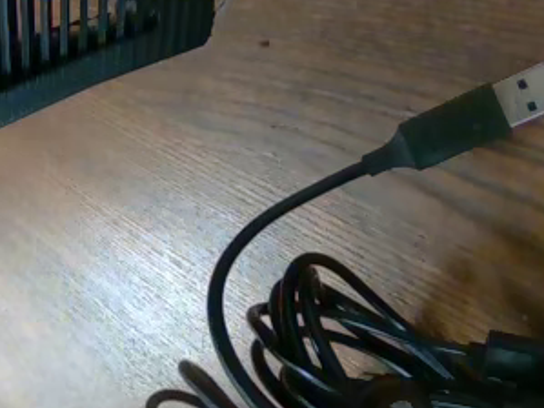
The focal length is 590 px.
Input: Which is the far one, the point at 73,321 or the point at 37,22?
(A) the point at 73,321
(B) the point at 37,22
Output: A
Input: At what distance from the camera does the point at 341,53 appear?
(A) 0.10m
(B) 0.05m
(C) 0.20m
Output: C
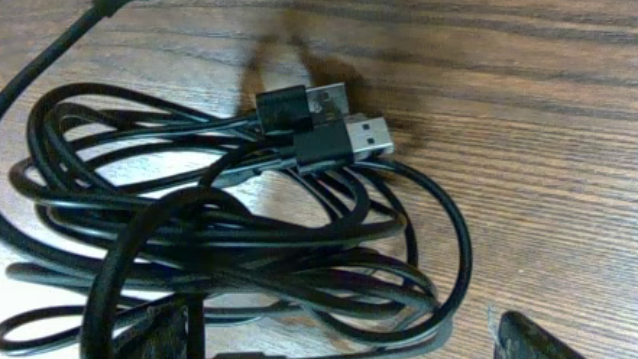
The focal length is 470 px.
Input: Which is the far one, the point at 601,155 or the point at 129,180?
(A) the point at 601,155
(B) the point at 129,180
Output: B
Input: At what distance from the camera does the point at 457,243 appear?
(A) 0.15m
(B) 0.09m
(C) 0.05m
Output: A
